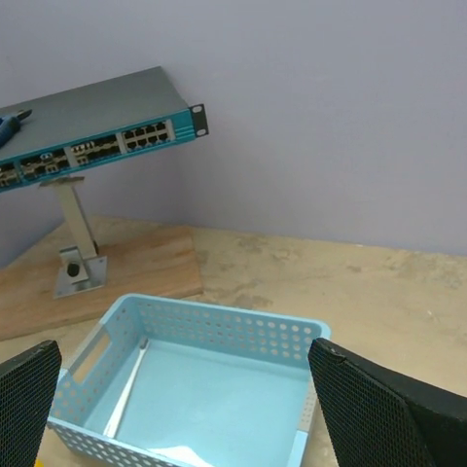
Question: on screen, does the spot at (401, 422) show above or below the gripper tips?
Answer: Below.

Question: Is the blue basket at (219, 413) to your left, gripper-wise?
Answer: No.

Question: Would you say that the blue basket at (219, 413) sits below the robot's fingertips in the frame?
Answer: Yes.

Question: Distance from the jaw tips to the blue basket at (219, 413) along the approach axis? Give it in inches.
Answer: Roughly 6 in.

